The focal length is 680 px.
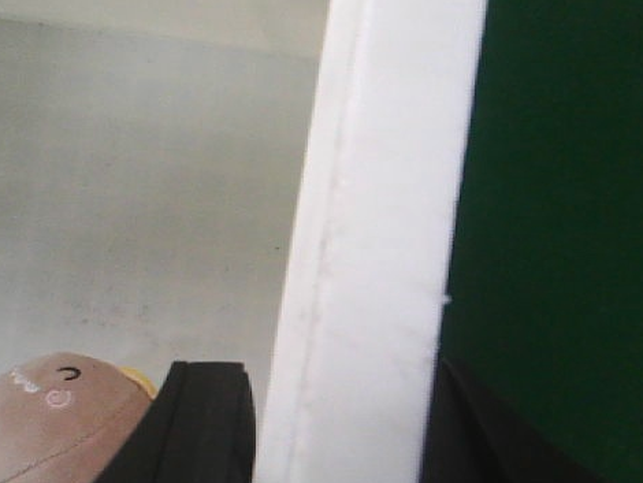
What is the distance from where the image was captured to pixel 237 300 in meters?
0.324

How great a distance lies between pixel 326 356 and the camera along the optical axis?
0.295ft

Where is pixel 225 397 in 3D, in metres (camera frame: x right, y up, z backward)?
(-0.015, -0.024, -0.105)

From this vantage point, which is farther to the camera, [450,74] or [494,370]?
[494,370]

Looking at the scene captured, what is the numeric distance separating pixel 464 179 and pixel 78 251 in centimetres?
20.1

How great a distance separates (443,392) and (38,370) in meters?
0.201

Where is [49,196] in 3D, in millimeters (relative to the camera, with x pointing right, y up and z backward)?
(-131, 22, -325)

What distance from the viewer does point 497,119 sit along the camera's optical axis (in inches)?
14.68

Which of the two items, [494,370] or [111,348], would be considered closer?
[111,348]

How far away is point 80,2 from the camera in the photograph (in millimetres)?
297

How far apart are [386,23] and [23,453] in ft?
0.686

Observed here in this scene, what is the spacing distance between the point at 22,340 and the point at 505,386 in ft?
0.793

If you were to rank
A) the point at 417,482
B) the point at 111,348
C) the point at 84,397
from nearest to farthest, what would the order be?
the point at 417,482 → the point at 84,397 → the point at 111,348

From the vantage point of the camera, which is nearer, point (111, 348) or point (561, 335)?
point (111, 348)

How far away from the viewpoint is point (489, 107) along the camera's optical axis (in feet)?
1.227

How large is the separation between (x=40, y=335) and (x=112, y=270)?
0.152 feet

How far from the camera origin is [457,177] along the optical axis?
94 millimetres

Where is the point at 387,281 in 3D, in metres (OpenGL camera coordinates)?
(0.009, -0.005, -0.092)

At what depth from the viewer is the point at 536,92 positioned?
0.373m

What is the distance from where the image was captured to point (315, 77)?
1.125ft

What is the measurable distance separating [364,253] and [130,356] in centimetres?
25.2

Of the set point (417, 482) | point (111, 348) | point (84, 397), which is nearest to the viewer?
point (417, 482)

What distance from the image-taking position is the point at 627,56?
37.2cm
